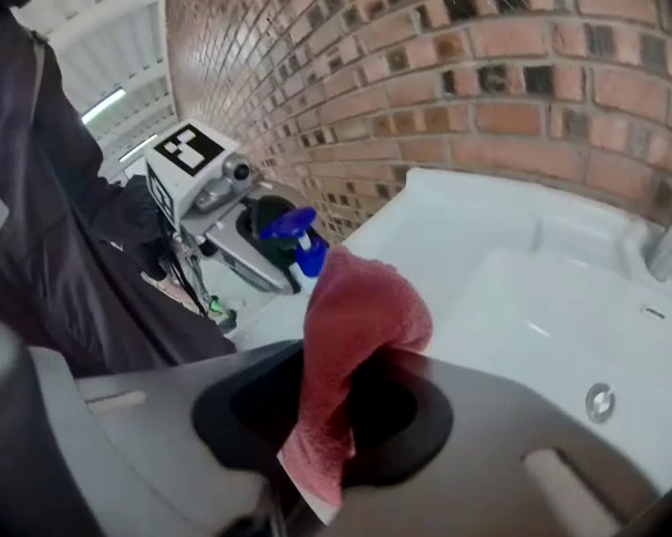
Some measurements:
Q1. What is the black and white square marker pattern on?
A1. A white box-shaped part of a gripper device

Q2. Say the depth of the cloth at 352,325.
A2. About 79 mm

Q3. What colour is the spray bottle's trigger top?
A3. Blue

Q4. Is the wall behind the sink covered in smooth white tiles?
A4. No, the wall behind the sink is made of brick.

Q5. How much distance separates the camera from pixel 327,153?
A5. About 594 mm

